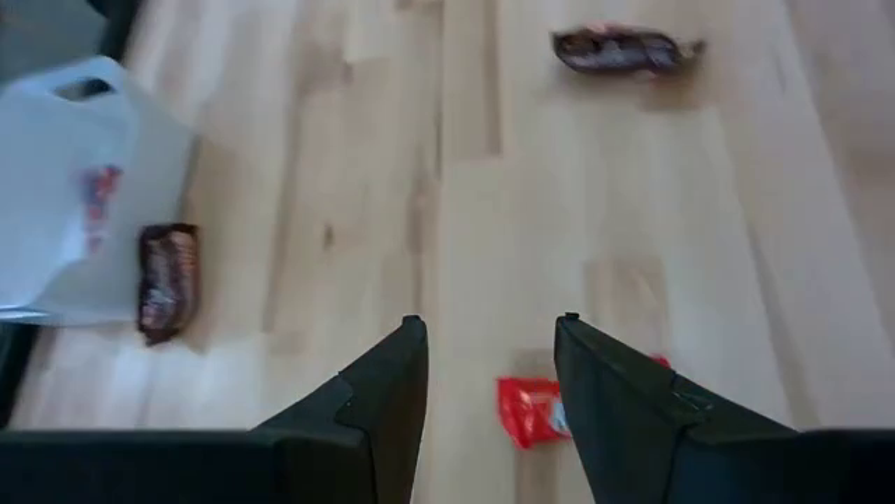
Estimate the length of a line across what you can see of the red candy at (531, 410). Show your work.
True span ≈ 3.3 cm
Endpoints: (523, 378), (539, 443)
Span in pixels = √((539 − 523)² + (443 − 378)²) = 67 px
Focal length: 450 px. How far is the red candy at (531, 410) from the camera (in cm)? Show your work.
Distance = focal length × true span ÷ span in pixels = 450 × 3.3 ÷ 67 = 22.2 cm
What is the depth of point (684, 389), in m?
0.069
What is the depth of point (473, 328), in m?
0.268
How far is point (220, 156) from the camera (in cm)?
38.4
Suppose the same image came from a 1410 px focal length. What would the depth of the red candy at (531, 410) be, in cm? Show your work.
Distance = focal length × true span ÷ span in pixels = 1410 × 3.3 ÷ 67 = 69.4 cm
